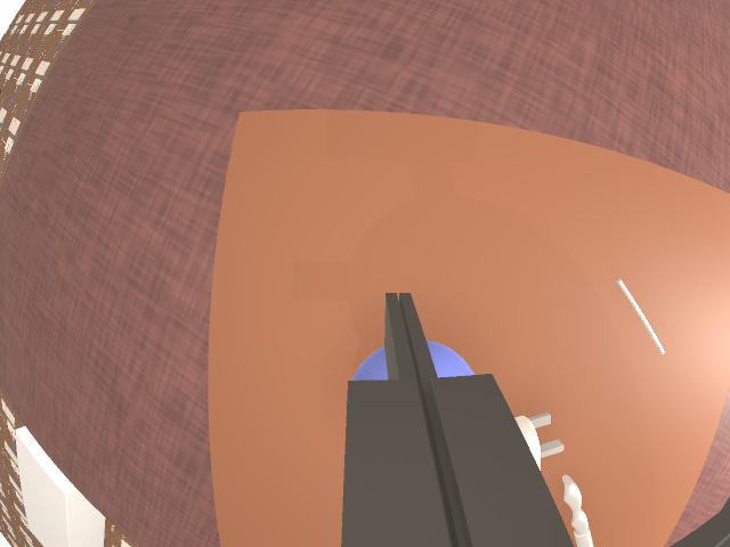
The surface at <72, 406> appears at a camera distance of 22.5 centimetres.
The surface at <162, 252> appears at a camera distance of 21.2 centimetres.
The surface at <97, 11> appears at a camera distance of 23.5 centimetres.
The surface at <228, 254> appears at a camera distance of 20.2 centimetres.
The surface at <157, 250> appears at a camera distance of 21.2 centimetres.
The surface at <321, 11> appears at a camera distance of 20.2 centimetres.
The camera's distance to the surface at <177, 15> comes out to 21.7 centimetres.
